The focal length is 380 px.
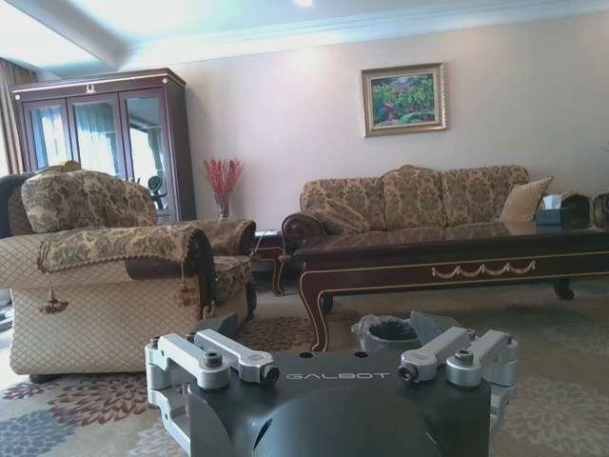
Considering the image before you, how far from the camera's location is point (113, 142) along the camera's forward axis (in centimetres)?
349.4

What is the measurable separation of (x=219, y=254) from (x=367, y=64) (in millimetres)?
2499

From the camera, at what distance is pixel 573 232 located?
1609mm

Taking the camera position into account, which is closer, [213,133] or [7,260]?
[7,260]

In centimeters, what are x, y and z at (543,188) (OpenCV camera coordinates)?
(179.5, -34.3, 280.9)

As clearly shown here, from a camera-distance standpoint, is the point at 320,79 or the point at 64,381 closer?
the point at 64,381

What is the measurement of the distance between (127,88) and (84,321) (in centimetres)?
257.6

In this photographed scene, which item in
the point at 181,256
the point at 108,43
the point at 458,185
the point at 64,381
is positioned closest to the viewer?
the point at 181,256

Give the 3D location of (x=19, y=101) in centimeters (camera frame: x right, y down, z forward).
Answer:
(-269.7, -125.2, 349.1)

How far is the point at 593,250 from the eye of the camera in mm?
1617

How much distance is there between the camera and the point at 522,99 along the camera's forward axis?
138.89 inches

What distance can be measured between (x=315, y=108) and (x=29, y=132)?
2750mm

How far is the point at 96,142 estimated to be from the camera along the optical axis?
351.3 centimetres

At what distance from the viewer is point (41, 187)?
62.55 inches

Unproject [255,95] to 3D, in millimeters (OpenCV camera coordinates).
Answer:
(-506, -1385, 3734)

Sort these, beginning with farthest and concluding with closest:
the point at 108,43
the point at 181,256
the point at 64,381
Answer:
the point at 108,43 > the point at 64,381 > the point at 181,256

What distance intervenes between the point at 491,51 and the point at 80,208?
3705 mm

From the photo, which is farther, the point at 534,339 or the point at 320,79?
the point at 320,79

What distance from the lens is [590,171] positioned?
3.511m

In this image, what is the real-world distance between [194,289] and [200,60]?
3093 mm

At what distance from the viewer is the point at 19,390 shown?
160.8cm

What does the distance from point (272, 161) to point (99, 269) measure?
2.516 meters

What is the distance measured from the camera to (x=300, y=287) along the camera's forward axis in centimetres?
174.6
